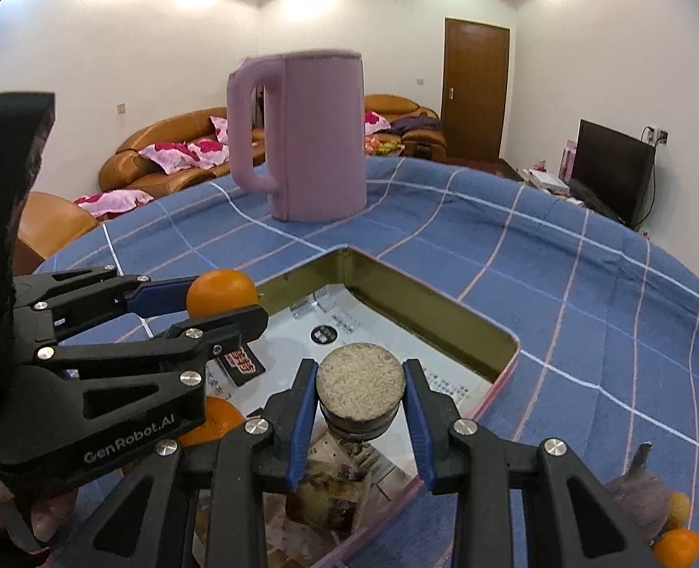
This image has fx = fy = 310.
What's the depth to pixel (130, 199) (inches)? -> 45.9 inches
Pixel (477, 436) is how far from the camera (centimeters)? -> 6.9 centimeters
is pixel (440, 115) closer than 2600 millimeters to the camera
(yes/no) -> no
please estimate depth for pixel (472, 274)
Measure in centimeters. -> 28.1 centimeters
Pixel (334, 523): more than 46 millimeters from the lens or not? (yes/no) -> yes
